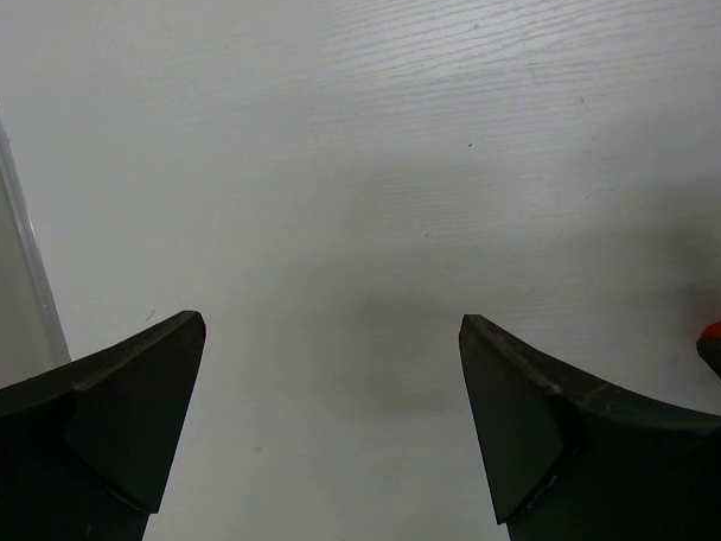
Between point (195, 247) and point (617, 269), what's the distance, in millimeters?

Around 279 mm.

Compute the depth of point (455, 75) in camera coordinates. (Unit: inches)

Around 10.7 in.

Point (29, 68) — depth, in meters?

Around 0.318 m.

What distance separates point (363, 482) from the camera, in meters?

Around 0.360 m.

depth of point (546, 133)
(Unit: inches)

Around 10.7 in.

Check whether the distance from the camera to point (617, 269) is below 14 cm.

No.

